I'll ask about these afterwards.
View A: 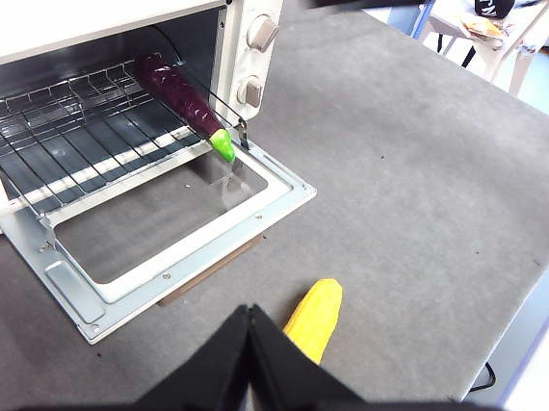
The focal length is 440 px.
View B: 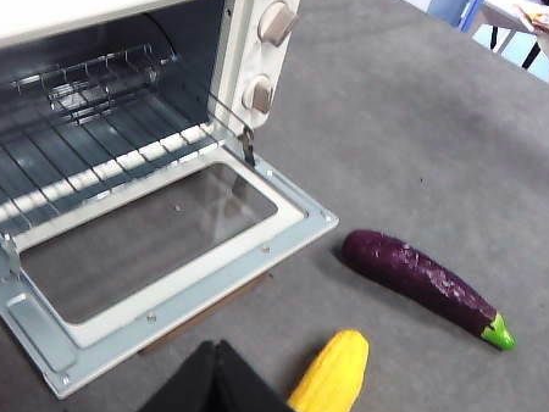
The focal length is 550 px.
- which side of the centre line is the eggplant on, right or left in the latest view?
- Right
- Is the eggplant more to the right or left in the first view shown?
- Left
